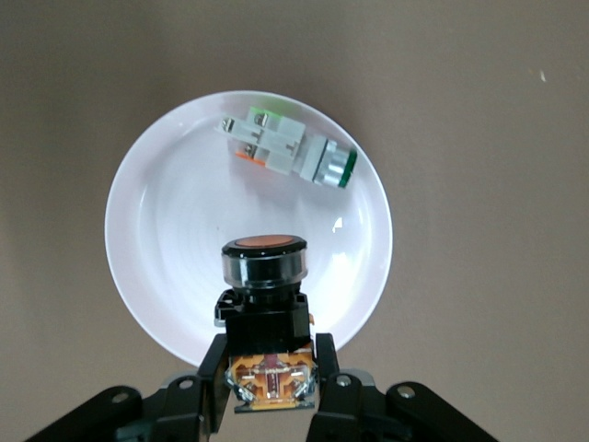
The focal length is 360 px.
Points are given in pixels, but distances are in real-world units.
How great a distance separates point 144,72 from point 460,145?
212 millimetres

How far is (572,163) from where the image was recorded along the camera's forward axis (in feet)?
0.743

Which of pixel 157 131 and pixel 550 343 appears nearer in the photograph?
pixel 157 131

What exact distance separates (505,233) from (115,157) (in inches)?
10.52

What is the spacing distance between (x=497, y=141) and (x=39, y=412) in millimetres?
383

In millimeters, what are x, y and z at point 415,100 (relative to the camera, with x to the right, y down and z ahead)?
(76, -78, 226)

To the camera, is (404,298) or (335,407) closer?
(335,407)

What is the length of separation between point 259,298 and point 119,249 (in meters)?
0.143

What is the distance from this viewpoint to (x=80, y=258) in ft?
0.827

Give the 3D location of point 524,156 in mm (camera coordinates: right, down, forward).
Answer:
(147, -43, 228)

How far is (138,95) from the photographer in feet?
0.770

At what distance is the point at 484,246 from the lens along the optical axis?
0.237m

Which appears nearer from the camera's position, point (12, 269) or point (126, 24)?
point (126, 24)

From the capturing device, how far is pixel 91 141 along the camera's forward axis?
0.240m

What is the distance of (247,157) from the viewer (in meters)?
0.205

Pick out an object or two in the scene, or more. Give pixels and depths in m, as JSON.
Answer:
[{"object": "green-and-white component", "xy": [287, 150], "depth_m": 0.199}, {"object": "orange switch", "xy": [264, 277], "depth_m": 0.136}, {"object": "pink plate", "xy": [167, 212], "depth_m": 0.242}]

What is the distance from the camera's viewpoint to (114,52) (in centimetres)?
23.1

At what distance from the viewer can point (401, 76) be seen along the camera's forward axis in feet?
0.738
